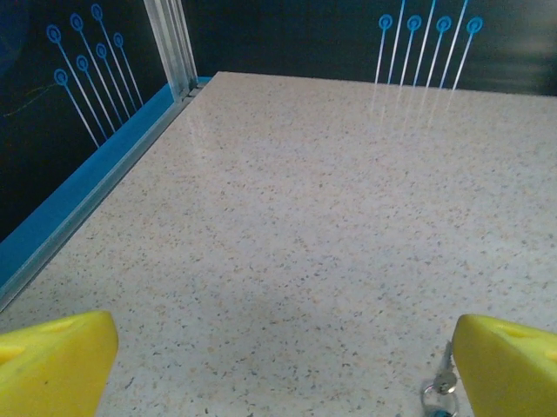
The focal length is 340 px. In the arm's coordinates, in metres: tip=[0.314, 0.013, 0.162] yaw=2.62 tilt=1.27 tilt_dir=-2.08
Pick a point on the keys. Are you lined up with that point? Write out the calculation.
Keys: pixel (440, 386)
Going straight down, the gripper lands: below the picture
Offset right in the picture ≈ 0.099 m
Offset up in the picture ≈ 0.034 m
Picture right, in the arm's axes = (cos(yaw), sin(yaw)) = (cos(2.62), sin(2.62)) = (-0.867, 0.498)
Picture up, in the arm's axes = (-sin(yaw), cos(yaw)) = (-0.498, -0.867)
Move = offset right × picture right + offset up × picture up = 0.099 × (-0.867, 0.498) + 0.034 × (-0.498, -0.867) = (-0.103, 0.020) m
Target = tip + move = (0.314, 0.013) + (-0.103, 0.020) = (0.211, 0.033) m
Distance to move = √((-0.103)² + 0.020²) = 0.105 m
Lined up (within 0.02 m)? 0.105 ≥ 0.02, so no
